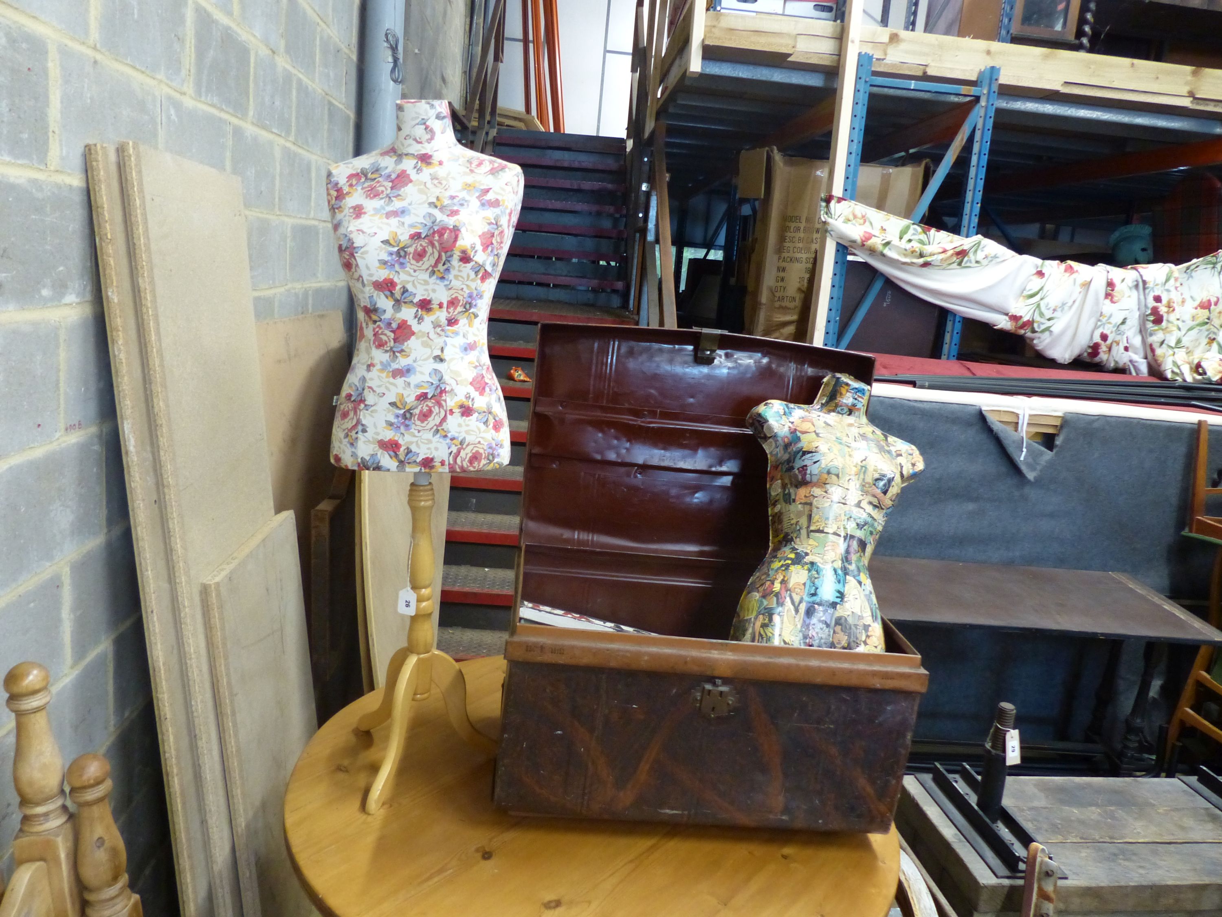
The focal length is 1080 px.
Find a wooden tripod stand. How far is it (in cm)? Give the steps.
Position in the image: (418, 658)
Endpoints: (374, 812), (430, 475)
Apparent span = √((430 - 374)² + (812 - 475)²) = 342 px
Actual span ≈ 59.7 cm
Distance = focal length × actual span / apparent span = 1080 × 59.7 / 342 = 188.5 cm
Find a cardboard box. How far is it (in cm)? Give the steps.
Position in the image: (799, 228)
Endpoints: (746, 330), (863, 166)
Apparent span = √((863 - 746)² + (330 - 166)²) = 201 px
Actual span ≈ 77.1 cm
Distance = focal length × actual span / apparent span = 1080 × 77.1 / 201 = 414.3 cm
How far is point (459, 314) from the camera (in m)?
1.84
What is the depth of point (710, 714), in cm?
152.4
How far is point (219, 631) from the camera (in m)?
1.78
